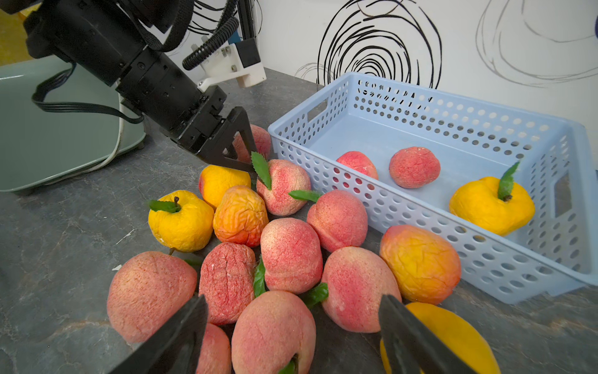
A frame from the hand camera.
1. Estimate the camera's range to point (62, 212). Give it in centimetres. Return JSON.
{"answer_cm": 32.6}
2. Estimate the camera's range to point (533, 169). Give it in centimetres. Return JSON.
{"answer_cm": 29.0}
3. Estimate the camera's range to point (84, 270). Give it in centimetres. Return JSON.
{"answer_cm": 26.1}
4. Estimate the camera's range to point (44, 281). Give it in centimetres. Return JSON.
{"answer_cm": 25.5}
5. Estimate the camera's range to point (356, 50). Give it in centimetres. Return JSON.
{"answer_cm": 53.0}
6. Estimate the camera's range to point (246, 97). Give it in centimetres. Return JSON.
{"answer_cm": 56.2}
